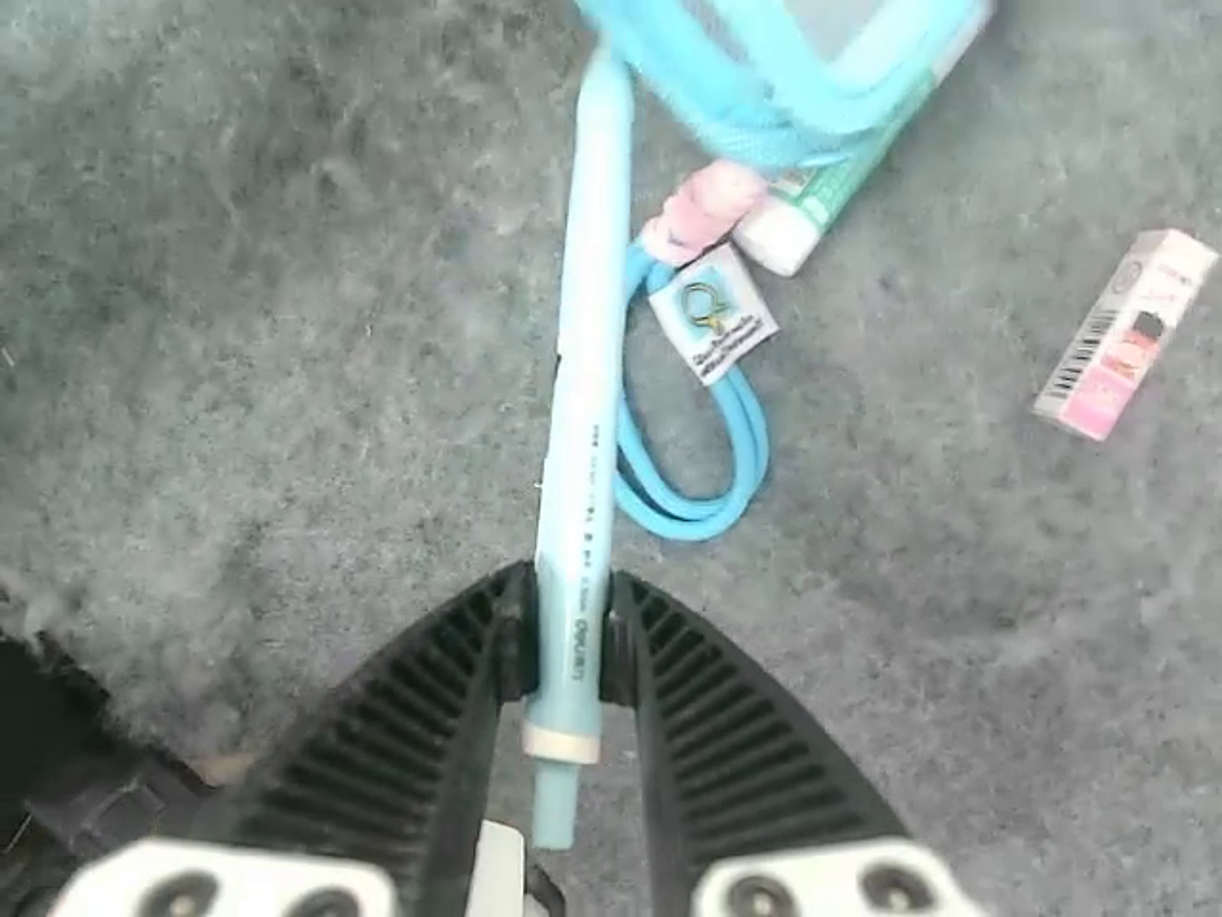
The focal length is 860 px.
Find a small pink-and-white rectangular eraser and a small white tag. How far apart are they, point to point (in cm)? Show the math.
Small pink-and-white rectangular eraser: at (1127, 335), depth ~ 23.7 cm
Small white tag: at (711, 321), depth ~ 23.1 cm
Gap in the image plane ~ 11.5 cm
Depth gap = 23.7 - 23.1 = 0.6 cm
Distance = sqrt(gap in the image plane**2 + depth gap**2) = sqrt(11.5**2 + 0.6**2) = 11.5 cm
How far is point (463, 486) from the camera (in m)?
0.238
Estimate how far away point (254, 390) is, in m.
0.228
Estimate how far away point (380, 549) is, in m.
0.238
